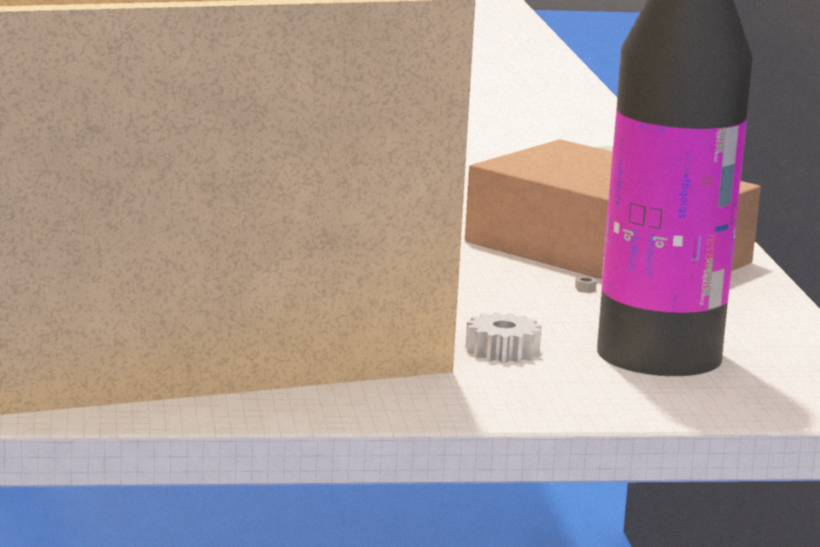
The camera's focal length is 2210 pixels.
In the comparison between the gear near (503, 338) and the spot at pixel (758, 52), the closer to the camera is the gear near (503, 338).
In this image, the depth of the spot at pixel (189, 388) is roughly 1.23 meters.
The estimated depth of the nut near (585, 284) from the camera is 1.44 meters.
